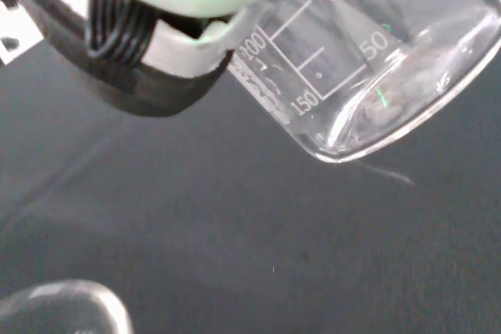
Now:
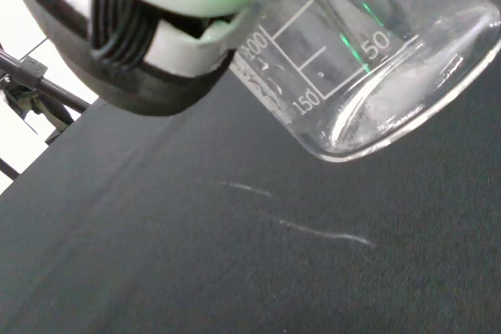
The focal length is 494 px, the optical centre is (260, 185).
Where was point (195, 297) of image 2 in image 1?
[268, 191]
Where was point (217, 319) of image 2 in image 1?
[291, 207]
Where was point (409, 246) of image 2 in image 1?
[442, 187]
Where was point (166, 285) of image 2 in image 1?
[239, 178]
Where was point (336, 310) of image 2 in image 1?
[388, 216]
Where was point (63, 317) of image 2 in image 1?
[136, 184]
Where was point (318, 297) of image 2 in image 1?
[373, 206]
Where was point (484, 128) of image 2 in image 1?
[498, 122]
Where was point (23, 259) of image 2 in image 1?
[70, 130]
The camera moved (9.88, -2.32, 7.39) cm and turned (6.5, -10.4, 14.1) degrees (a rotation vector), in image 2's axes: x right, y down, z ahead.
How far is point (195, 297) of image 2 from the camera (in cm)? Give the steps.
In image 1: (268, 191)
Lens distortion: small
Corrected for the turn = (268, 191) rotated by (-6.5, 10.4, -14.1) degrees = (367, 234)
Shift in x = 367 − 195 = 172 px
Pixels from centre = 367 − 260 = 107 px
Depth = (focal length × move right − pixels from centre × move ahead) / shift = (494 × 9.88 − 107 × 7.39) / 172 = (4880.72 − 790.73) / 172 = 4089.99 / 172 = 23.8 cm
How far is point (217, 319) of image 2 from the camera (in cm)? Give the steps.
In image 1: (291, 207)
Lens distortion: small
Corrected for the turn = (291, 207) rotated by (-6.5, 10.4, -14.1) degrees = (395, 245)
Shift in x = 395 − 217 = 178 px
Pixels from centre = 395 − 260 = 135 px
Depth = (focal length × move right − pixels from centre × move ahead) / shift = (494 × 9.88 − 135 × 7.39) / 178 = (4880.72 − 997.65) / 178 = 3883.07 / 178 = 21.8 cm
